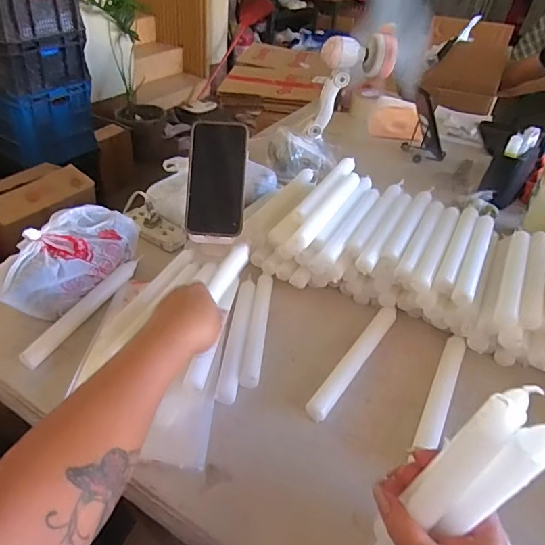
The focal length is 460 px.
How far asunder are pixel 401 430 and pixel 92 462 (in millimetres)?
312

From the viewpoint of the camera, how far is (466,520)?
33.2 cm

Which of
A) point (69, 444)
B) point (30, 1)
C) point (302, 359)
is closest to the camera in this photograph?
point (69, 444)

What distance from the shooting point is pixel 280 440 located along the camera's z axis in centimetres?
47.5

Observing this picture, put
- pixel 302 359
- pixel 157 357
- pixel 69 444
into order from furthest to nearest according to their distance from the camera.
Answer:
1. pixel 302 359
2. pixel 157 357
3. pixel 69 444

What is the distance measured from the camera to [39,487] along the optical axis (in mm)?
297

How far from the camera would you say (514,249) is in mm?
628

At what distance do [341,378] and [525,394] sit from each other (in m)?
0.25

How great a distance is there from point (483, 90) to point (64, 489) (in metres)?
1.88

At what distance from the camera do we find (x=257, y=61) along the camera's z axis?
6.542 feet

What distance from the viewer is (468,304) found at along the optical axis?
1.799 feet

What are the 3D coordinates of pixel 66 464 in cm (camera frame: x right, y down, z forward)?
(-14.3, 13.4, 31.2)

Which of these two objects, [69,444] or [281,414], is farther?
[281,414]

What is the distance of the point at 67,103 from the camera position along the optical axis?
6.052 feet

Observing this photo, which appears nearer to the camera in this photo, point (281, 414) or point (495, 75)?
point (281, 414)

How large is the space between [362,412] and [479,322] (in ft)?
0.57

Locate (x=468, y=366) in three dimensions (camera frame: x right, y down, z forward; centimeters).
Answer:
(23.8, 11.4, 58.9)

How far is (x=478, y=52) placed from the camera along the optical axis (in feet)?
5.57

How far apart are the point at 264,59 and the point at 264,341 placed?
1774 millimetres

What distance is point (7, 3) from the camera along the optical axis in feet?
4.92

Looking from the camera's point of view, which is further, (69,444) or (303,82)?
(303,82)

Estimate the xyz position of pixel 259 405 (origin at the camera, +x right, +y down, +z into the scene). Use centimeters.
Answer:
(-1.5, 14.3, 49.9)

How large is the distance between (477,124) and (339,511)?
3.599 ft
